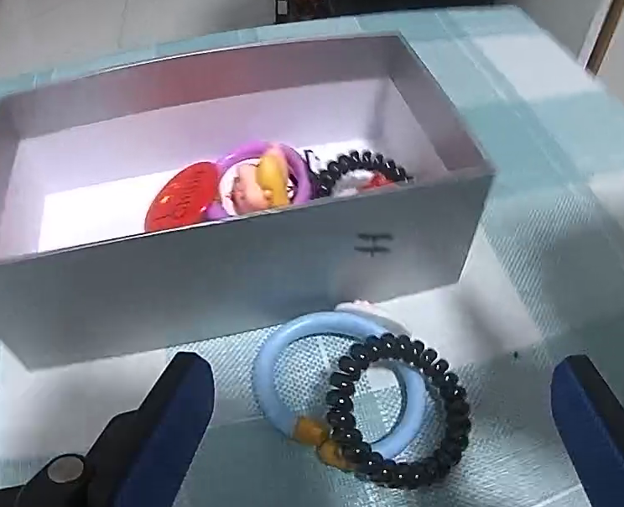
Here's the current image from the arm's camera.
[request] Assess if the point at 13,37 is at a larger distance from the camera than the point at 333,180.
1: No
2: Yes
[reply] 2: Yes
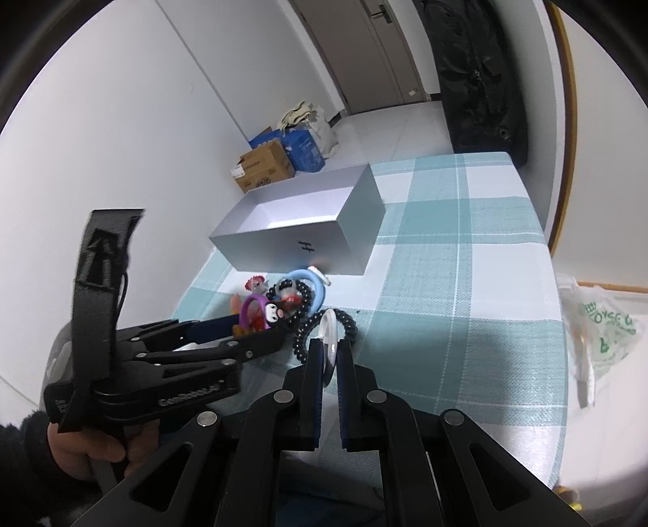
[request] Assess if the point at 505,276 is at a larger distance from the camera than the point at 203,174.
1: No
2: Yes
[reply] 1: No
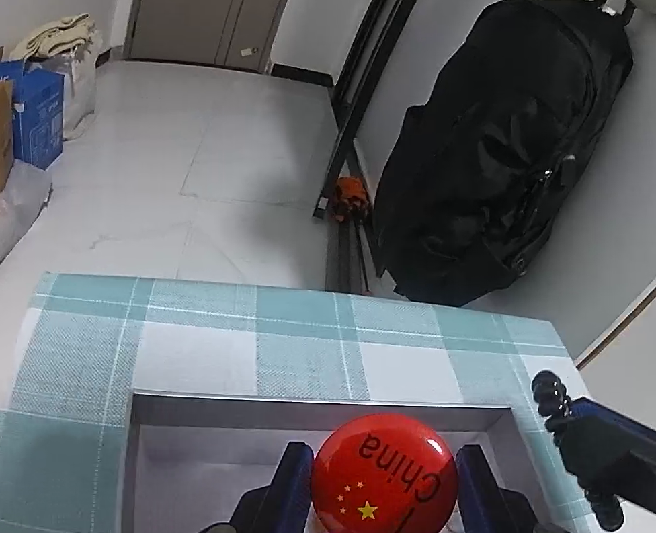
[request] Assess if the point at 386,72 is at a larger distance from the camera than the point at 308,7.
1: Yes
2: No
[reply] 2: No
